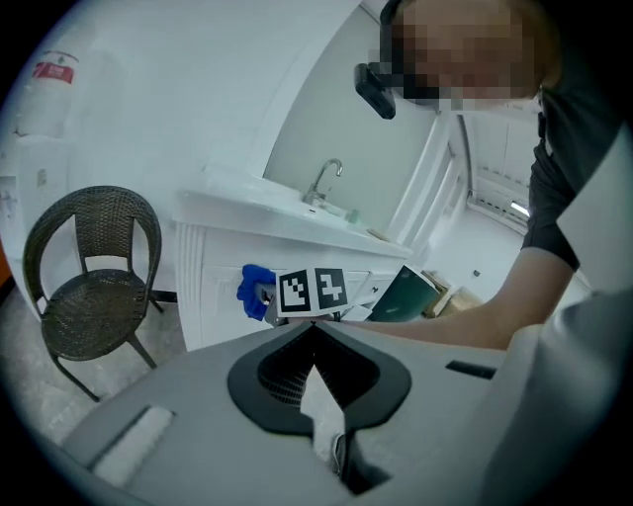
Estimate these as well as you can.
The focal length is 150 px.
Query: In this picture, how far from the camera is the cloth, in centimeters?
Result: 30.4
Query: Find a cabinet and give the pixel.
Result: (214, 288)
